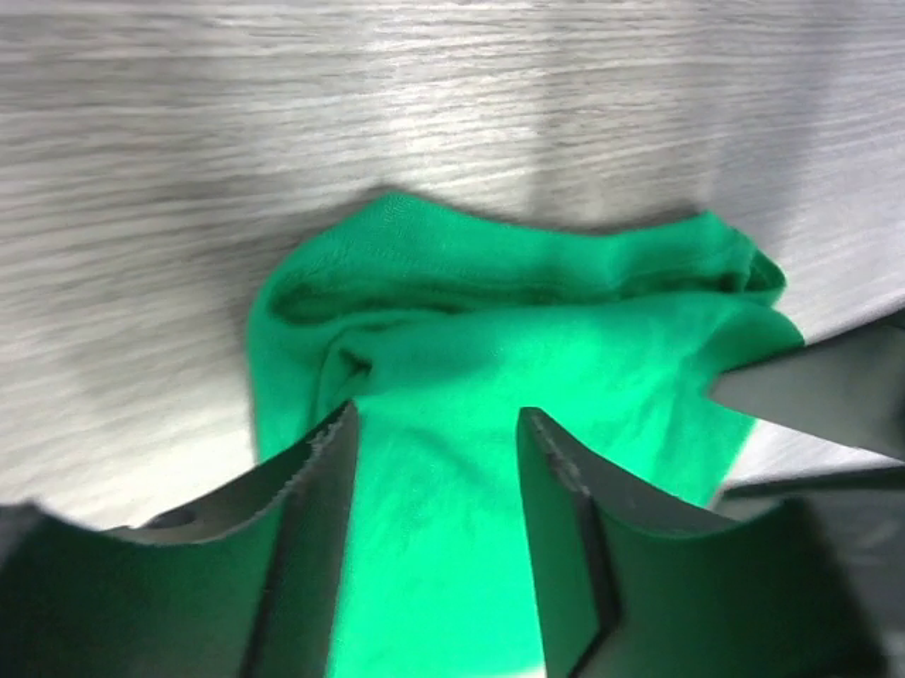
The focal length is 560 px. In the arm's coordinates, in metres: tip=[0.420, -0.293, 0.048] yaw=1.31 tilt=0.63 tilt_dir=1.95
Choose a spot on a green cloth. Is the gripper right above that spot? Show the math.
Green cloth: pixel (431, 314)
Going straight down, the gripper lands at: (420, 387)
Gap right in the image ≈ 0.009 m
Gap up in the image ≈ 0.017 m
Image right, in the arm's axes = (cos(yaw), sin(yaw)) = (cos(1.31), sin(1.31)) = (0.258, 0.966)
Image up, in the arm's axes = (-sin(yaw), cos(yaw)) = (-0.966, 0.258)
Move = gap right · image right + gap up · image up = 0.009 · (0.258, 0.966) + 0.017 · (-0.966, 0.258) = (-0.014, 0.013) m
New position = tip + move = (0.420, -0.293) + (-0.014, 0.013) = (0.406, -0.280) m
Distance to move = √((-0.014)² + 0.013²) = 0.019 m
Lined up (within 0.02 m)? 0.019 < 0.02, so yes
